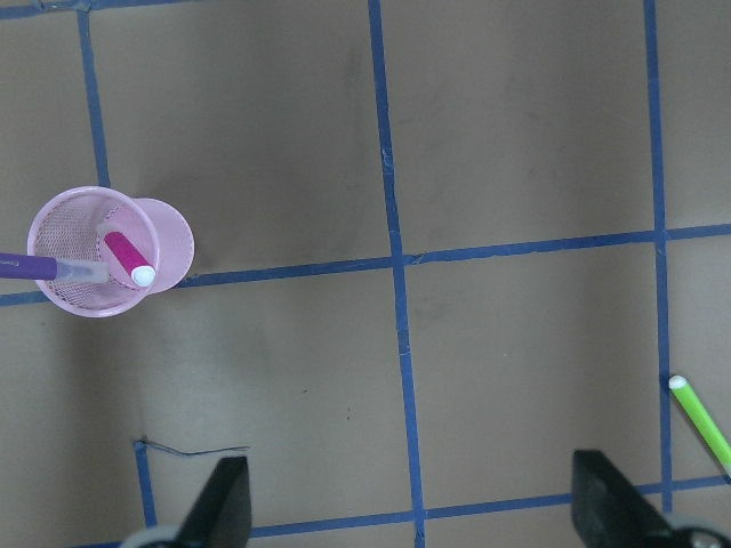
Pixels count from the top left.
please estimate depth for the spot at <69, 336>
~46.9 cm

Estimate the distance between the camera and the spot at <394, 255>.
~47.1 cm

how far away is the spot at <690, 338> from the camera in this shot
~48.9 cm

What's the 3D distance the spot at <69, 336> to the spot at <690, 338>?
~56.2 cm

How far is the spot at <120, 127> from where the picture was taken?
~45.2 cm

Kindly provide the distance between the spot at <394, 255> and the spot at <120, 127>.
~25.9 cm

